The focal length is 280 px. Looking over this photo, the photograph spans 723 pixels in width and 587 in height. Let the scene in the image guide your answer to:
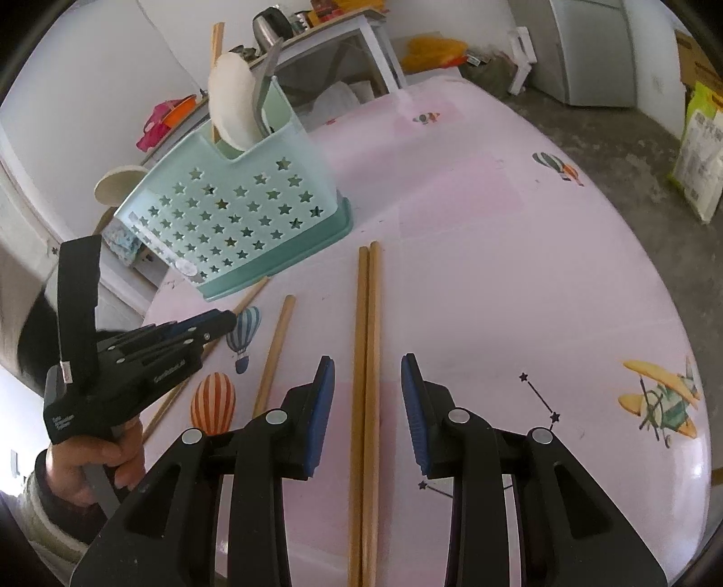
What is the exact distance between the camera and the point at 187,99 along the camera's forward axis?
2.249 ft

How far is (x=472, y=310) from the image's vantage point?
0.141 meters

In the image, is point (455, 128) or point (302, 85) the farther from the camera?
point (302, 85)

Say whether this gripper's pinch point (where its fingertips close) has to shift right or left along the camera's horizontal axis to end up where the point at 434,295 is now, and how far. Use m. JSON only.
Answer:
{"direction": "right", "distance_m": 0.036}

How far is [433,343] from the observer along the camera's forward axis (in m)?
0.140

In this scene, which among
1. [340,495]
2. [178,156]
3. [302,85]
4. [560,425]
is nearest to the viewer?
[560,425]

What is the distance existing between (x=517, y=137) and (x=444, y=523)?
0.312m

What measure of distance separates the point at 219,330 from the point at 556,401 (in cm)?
21.6

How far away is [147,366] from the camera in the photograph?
115mm

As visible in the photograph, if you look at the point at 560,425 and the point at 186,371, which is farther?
the point at 186,371

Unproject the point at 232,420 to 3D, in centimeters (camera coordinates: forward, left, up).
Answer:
(16.3, 9.6, -8.6)

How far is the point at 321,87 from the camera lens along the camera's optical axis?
1.390 m

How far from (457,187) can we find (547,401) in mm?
172

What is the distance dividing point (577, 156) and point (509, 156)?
104.4cm

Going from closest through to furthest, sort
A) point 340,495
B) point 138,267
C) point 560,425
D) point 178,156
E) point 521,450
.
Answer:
1. point 521,450
2. point 560,425
3. point 340,495
4. point 178,156
5. point 138,267

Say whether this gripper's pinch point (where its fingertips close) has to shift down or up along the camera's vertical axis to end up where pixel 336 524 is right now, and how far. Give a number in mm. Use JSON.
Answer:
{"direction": "down", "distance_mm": 75}

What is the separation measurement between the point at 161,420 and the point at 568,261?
1.143ft

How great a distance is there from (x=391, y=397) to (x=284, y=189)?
155 mm

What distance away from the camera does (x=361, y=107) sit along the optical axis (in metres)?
0.474

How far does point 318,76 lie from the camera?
4.351 feet

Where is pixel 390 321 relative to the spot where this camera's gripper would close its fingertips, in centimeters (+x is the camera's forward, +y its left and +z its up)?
(3.1, -1.1, 2.2)

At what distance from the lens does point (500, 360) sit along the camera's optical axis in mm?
119

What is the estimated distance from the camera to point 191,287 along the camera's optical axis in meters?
0.299

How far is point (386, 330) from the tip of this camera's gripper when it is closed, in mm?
34

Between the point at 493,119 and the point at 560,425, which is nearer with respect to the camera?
the point at 560,425

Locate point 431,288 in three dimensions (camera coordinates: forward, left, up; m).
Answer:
(0.161, -0.036, 0.005)

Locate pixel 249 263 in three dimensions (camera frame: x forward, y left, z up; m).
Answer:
(0.225, 0.105, 0.029)
